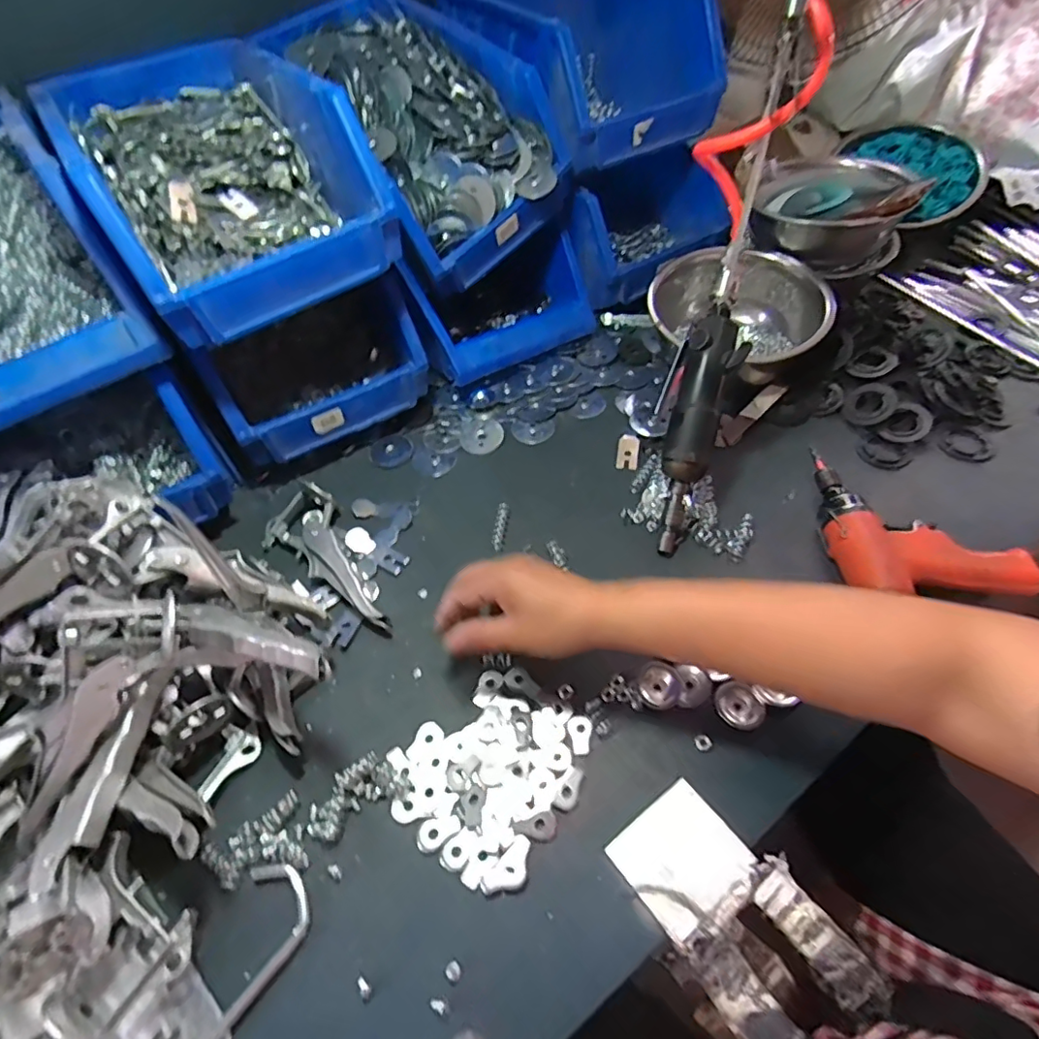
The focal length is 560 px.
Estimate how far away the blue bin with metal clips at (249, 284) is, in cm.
51.0
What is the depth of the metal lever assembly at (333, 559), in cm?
50.1
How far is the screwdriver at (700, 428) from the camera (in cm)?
49.3
